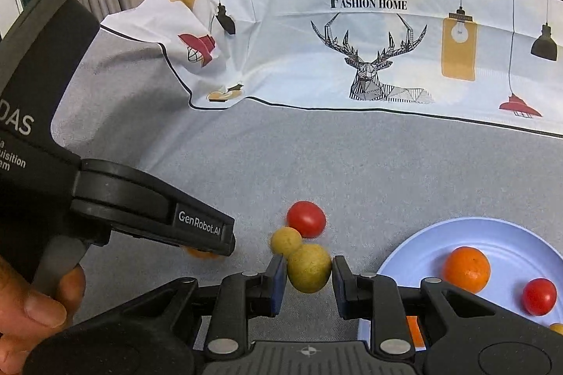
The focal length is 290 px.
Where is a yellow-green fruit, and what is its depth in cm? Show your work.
Position in the image: (309, 266)
Edge pixels: (309, 244), (309, 293)
Size in the image = 293 - 244 = 49 px
Actual size ≈ 2.4 cm
Depth = focal length * actual size / size in the image = 290 * 2.4 / 49 = 14.2 cm
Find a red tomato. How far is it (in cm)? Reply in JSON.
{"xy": [539, 291], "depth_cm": 16.9}
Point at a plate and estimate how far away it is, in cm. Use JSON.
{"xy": [519, 256], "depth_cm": 20.7}
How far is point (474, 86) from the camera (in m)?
0.408
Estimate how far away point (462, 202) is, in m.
0.268
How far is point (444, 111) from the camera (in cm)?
37.2
